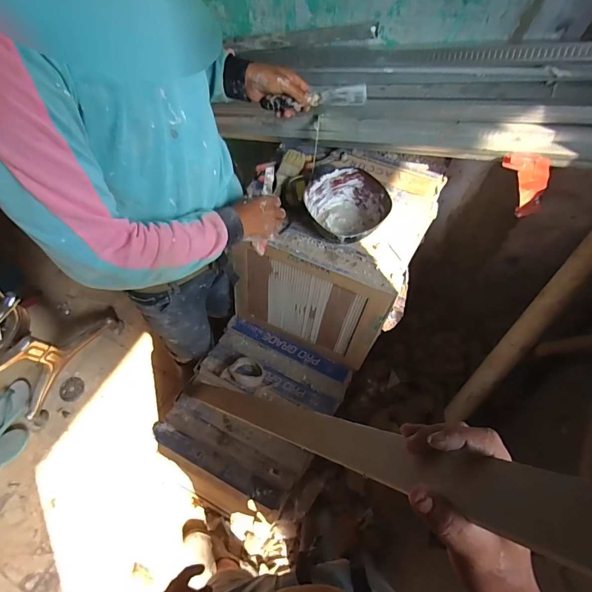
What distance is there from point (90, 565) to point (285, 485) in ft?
2.776

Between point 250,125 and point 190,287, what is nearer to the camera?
point 190,287

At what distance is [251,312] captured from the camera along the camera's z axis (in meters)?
1.103

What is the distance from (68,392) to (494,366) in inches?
63.16

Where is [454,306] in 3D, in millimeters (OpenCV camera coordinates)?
(621, 40, 1448)

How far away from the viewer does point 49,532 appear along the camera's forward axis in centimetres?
131.7

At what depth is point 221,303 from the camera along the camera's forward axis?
1.145 m

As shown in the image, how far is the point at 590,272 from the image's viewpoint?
38.01 inches

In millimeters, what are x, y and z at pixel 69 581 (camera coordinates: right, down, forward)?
(-766, 963, 1245)

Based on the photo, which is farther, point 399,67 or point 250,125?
point 250,125

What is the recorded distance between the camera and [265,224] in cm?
68.4

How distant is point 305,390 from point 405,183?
62.7 centimetres

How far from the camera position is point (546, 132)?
68.0 centimetres

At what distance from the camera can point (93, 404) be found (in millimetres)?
1500

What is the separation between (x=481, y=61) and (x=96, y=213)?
805mm

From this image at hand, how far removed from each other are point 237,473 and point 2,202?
2.824 feet

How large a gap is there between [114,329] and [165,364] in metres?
0.268

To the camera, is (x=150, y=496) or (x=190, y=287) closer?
(x=190, y=287)

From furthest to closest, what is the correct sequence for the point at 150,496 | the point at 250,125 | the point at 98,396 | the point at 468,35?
the point at 98,396
the point at 150,496
the point at 250,125
the point at 468,35

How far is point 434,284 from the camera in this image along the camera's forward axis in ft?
4.823

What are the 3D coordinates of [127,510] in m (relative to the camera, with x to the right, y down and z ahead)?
(-0.621, 0.790, 1.359)

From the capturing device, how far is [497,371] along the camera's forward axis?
116.5 cm

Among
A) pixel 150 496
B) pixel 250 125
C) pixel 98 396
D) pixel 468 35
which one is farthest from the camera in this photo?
pixel 98 396
